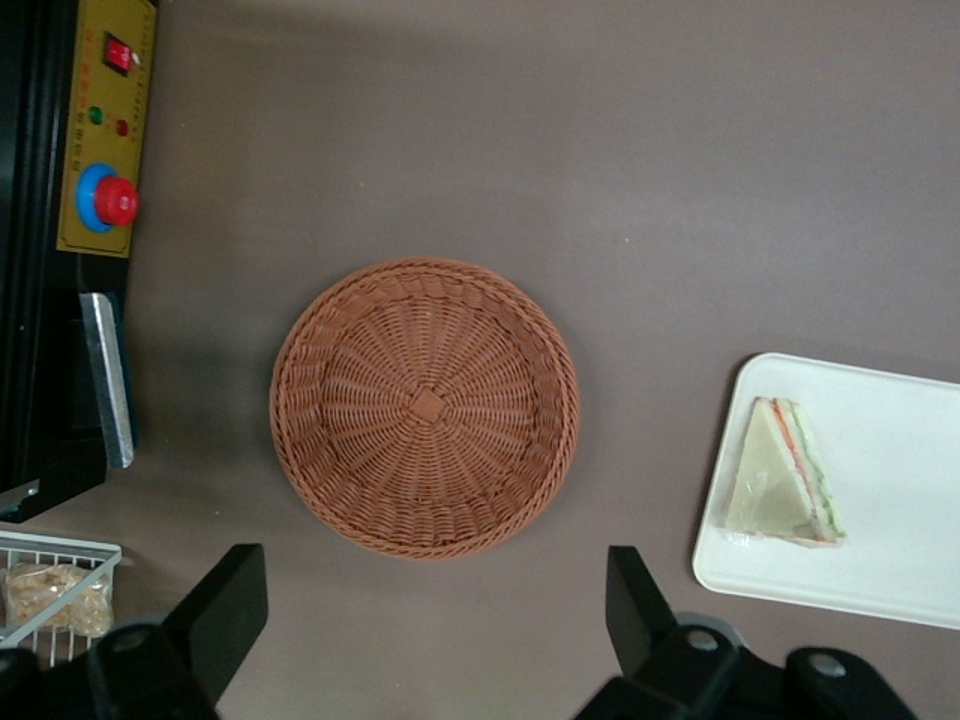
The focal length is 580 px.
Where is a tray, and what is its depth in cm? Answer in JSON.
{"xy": [885, 426], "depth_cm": 60.9}
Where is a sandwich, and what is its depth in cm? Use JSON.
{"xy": [782, 498], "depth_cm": 59.1}
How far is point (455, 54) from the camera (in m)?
0.558
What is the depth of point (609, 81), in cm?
56.1
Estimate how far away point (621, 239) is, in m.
0.583
